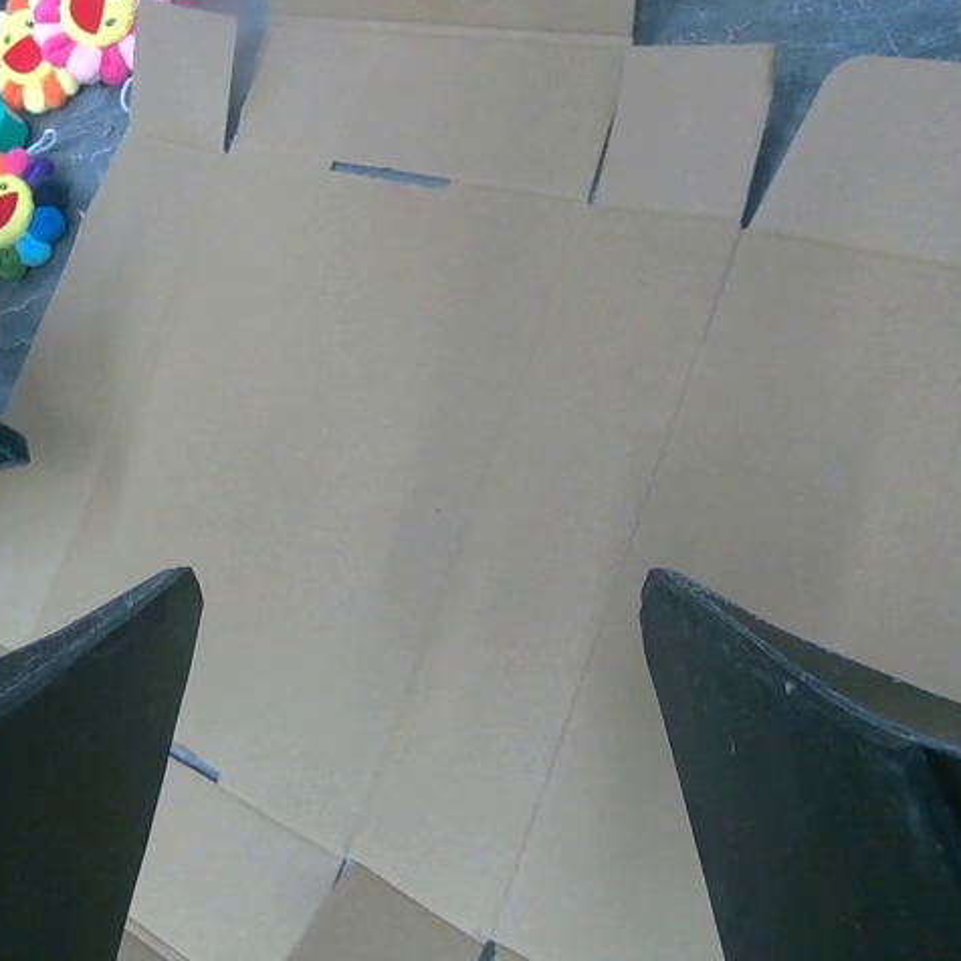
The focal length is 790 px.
Input: Which gripper side, left or right, should face away from the flower-shaped toy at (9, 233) for a sideways push, as the camera sees it?
Output: right
Input: Reading the photo left to right like a line of English text, do you come to the flower-shaped toy before or after the photo's centre?
Output: before
